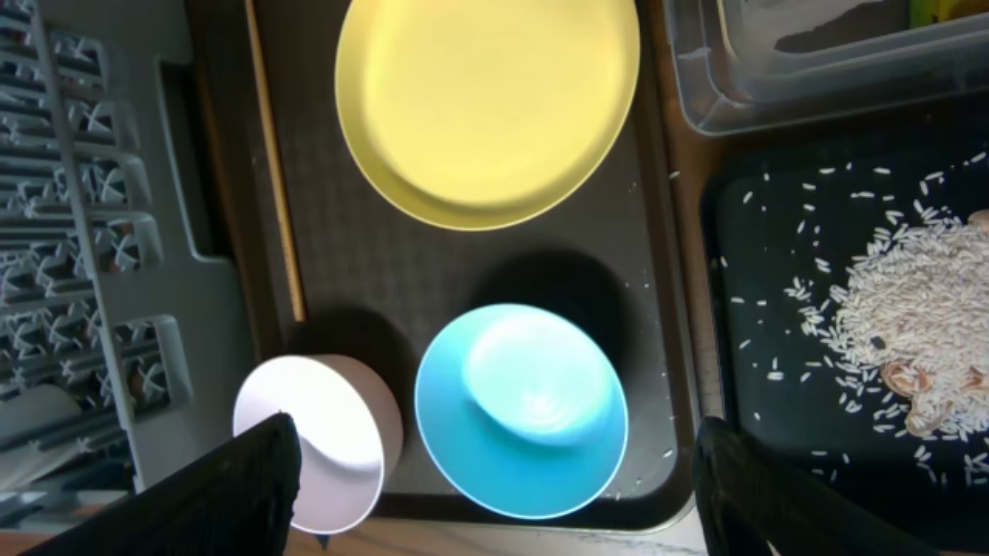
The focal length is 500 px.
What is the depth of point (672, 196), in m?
0.274
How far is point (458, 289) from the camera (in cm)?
32.5
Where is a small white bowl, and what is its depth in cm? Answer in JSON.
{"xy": [283, 386], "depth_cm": 34.5}
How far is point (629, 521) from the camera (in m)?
0.301
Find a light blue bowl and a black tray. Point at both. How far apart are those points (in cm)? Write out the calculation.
Light blue bowl: pixel (519, 396), depth: about 31.6 cm
Black tray: pixel (399, 272), depth: about 33.8 cm
Gap in the image plane: about 11.1 cm
Depth gap = 33.8 - 31.6 = 2.2 cm
Straight-line distance = sqrt(gap in the image plane^2 + depth gap^2) = sqrt(11.1^2 + 2.2^2) = 11.3 cm
